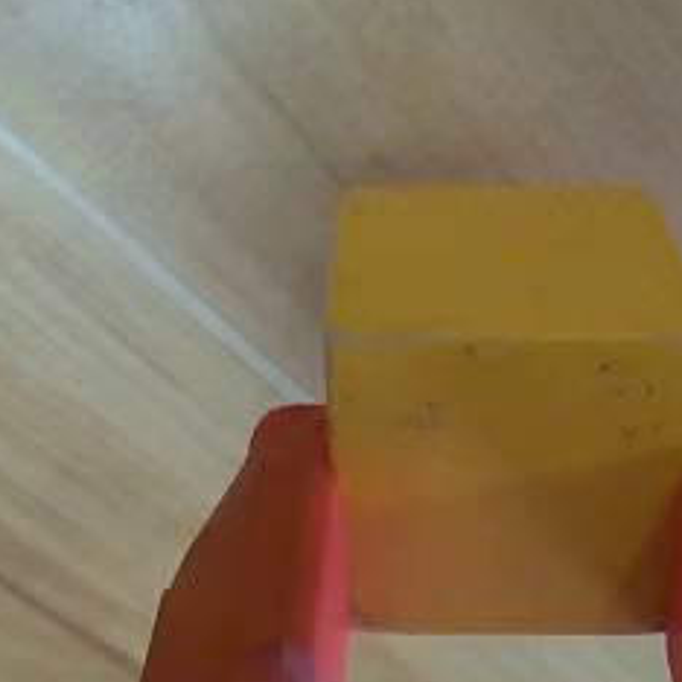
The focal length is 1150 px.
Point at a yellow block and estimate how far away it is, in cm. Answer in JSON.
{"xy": [523, 333], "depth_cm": 12.0}
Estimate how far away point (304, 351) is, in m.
0.17
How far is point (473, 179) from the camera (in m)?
0.16
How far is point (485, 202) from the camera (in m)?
0.14
